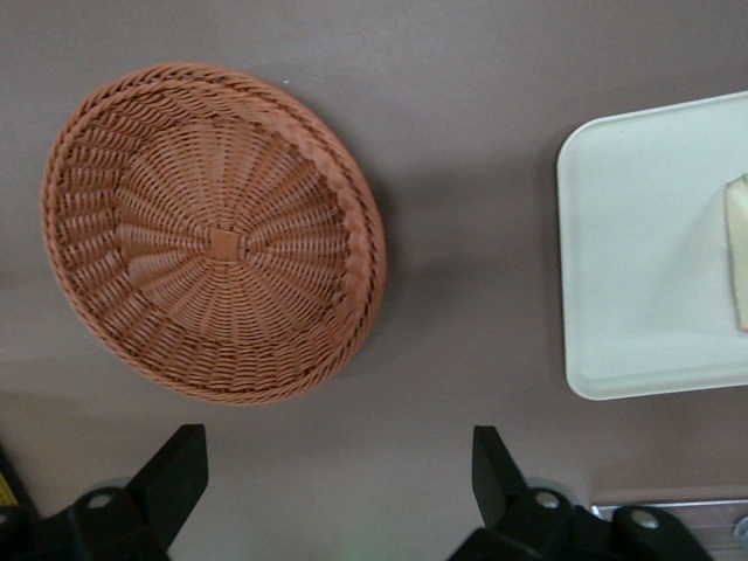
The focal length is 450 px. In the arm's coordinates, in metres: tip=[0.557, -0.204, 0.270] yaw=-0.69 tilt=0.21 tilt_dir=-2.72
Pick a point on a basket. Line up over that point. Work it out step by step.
Basket: at (214, 236)
Where the gripper would land: (385, 261)
Offset right in the picture ~ -0.158 m
Offset up in the picture ~ 0.007 m
Picture right, in the arm's axes = (cos(yaw), sin(yaw)) = (cos(-0.69), sin(-0.69)) = (0.771, -0.637)
Picture up, in the arm's axes = (-sin(yaw), cos(yaw)) = (0.637, 0.771)
Move = offset right * picture right + offset up * picture up = -0.158 * (0.771, -0.637) + 0.007 * (0.637, 0.771) = (-0.117, 0.106) m
Goal = tip + move = (0.557, -0.204) + (-0.117, 0.106) = (0.440, -0.098) m
Length of the move = sqrt((-0.117)**2 + 0.106**2) = 0.158 m
Lined up before moving (within 0.02 m)? 0.158 >= 0.02, so no
